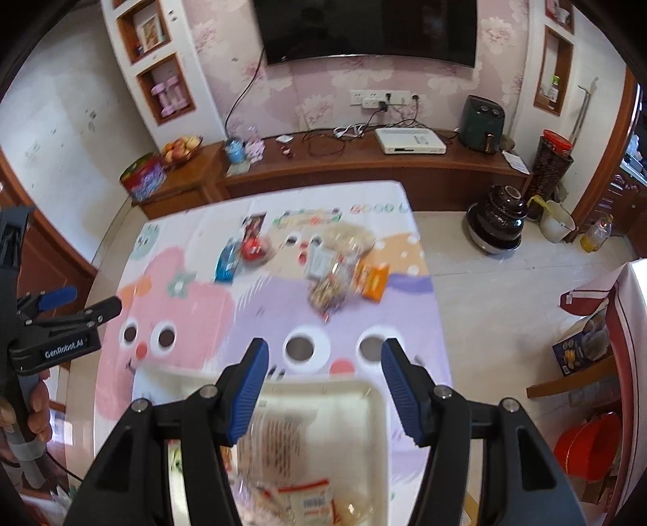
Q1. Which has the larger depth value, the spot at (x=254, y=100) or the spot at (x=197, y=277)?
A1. the spot at (x=254, y=100)

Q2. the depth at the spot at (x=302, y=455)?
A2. 9.2 inches

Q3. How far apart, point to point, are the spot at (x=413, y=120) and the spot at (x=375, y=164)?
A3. 19.2 inches

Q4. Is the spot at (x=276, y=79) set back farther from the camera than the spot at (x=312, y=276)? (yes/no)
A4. yes

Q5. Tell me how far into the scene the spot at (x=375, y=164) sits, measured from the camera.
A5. 40.9 inches

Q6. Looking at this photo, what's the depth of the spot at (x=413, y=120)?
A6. 45.2 inches

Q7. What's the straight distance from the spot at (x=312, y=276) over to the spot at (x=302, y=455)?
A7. 10.2 inches

